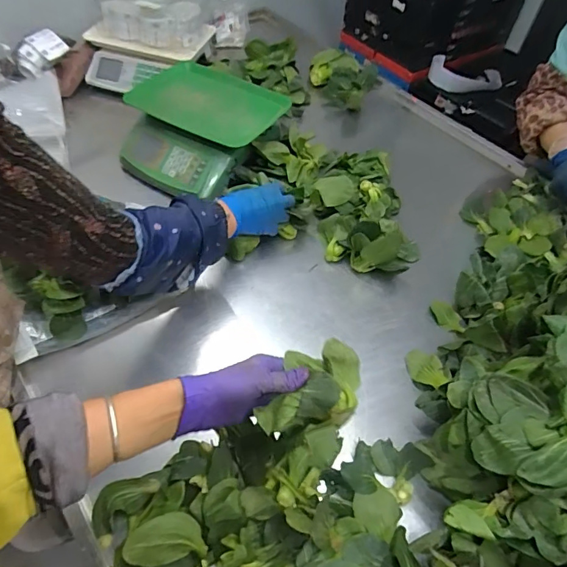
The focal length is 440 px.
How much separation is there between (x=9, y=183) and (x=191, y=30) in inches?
33.49

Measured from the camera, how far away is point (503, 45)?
1.791m

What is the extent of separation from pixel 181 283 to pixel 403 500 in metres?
0.415

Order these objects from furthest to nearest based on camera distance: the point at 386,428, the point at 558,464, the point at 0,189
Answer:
the point at 386,428
the point at 558,464
the point at 0,189

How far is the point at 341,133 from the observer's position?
1.183 meters

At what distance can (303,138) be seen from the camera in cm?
92.7

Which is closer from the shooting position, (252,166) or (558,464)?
(558,464)

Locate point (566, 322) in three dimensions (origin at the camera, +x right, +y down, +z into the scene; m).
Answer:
(0.314, 0.044, 0.489)

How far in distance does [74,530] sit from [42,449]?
0.615 feet

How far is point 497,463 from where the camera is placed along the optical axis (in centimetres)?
43.7

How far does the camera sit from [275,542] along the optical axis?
48.3cm

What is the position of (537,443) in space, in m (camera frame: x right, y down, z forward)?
(0.245, 0.155, 0.427)

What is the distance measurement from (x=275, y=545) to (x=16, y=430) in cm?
29.2

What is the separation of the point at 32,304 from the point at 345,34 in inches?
61.49

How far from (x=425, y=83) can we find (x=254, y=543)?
1.609 metres

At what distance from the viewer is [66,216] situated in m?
0.427

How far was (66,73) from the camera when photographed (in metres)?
1.005

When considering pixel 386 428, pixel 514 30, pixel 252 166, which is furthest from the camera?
pixel 514 30

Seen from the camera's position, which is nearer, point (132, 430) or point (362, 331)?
point (132, 430)

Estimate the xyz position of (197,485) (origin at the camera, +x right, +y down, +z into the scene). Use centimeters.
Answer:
(-10.0, 23.6, 51.6)

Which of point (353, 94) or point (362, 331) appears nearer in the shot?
point (362, 331)

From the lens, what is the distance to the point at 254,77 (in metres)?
1.101

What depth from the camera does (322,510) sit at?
486mm
